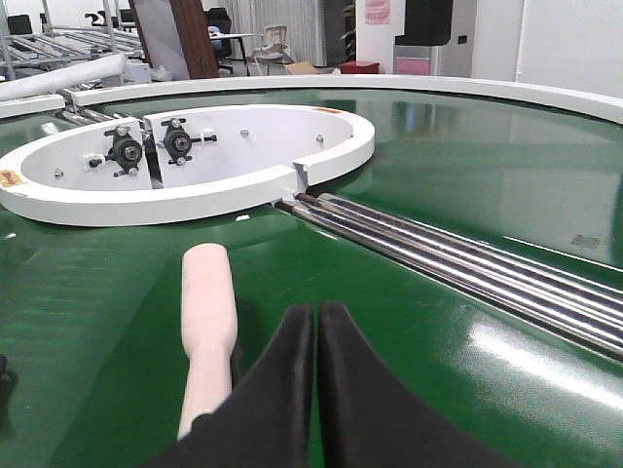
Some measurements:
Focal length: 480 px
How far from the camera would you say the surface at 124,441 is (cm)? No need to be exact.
31
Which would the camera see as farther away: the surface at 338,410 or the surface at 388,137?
surface at 388,137
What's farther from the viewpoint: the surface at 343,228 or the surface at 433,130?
surface at 433,130
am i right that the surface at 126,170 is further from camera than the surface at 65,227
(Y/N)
Y
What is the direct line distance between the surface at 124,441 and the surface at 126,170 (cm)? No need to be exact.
82
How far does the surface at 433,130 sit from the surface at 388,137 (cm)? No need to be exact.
11
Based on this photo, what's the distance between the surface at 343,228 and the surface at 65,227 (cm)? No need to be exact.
35
